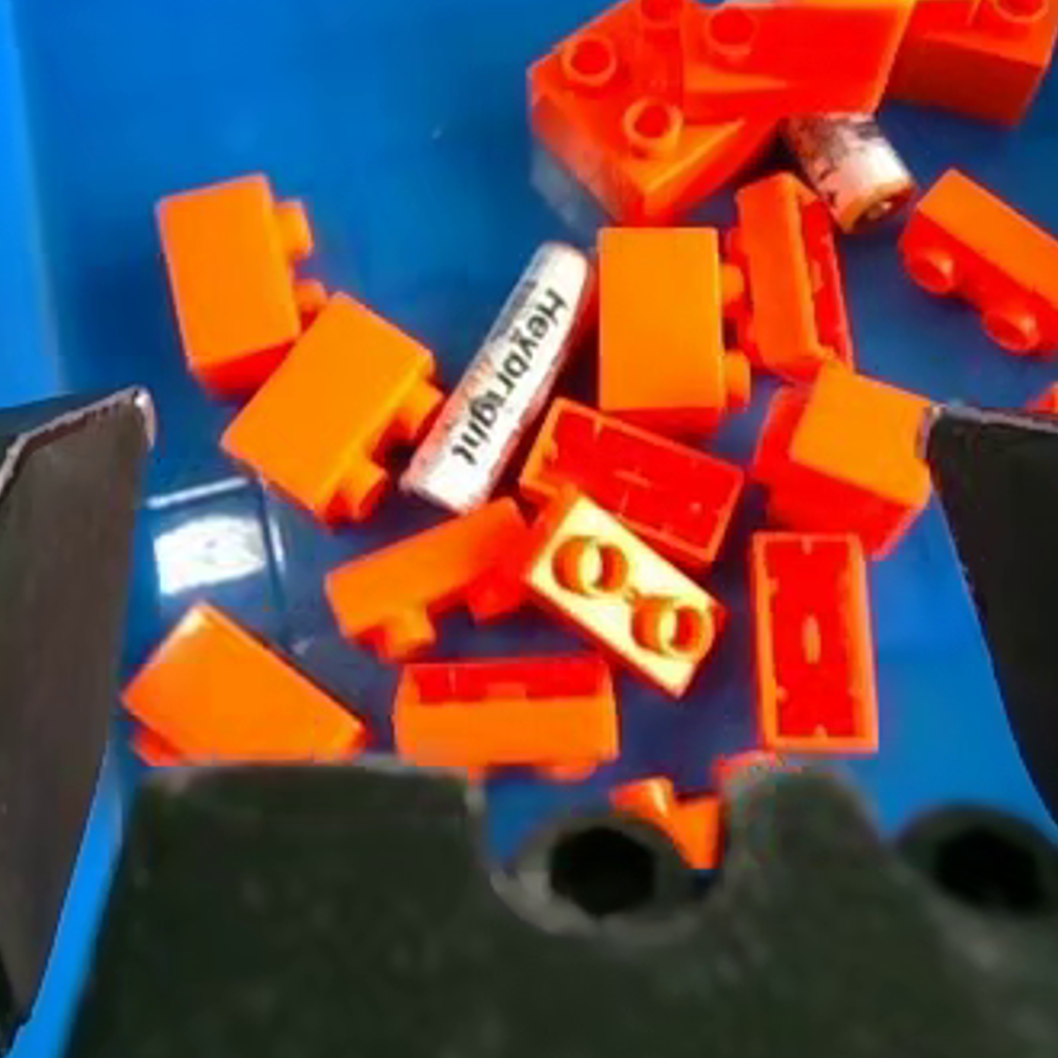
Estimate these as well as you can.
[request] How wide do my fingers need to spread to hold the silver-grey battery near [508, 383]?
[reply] Around 1.2 centimeters across.
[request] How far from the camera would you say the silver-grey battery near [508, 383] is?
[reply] 18.6 centimeters, roughly.
